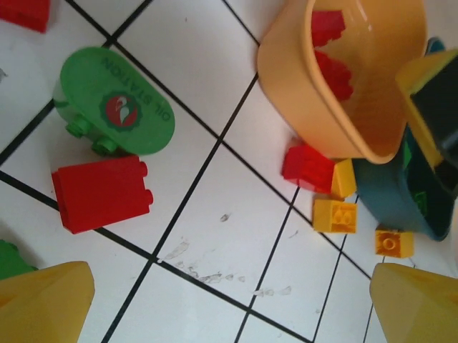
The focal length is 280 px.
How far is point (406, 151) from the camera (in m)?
0.393
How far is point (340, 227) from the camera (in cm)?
28.6
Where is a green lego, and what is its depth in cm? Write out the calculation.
Location: (109, 105)
Edge pixels: (82, 136), (142, 76)
Size in the image = sqrt((142 - 82)^2 + (136 - 76)^2) = 85 px
Real size ≈ 4.4 cm
Depth = focal length * real size / size in the image = 280 * 4.4 / 85 = 14.5 cm
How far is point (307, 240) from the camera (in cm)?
28.1
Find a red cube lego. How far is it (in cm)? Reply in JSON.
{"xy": [27, 13], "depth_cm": 13.8}
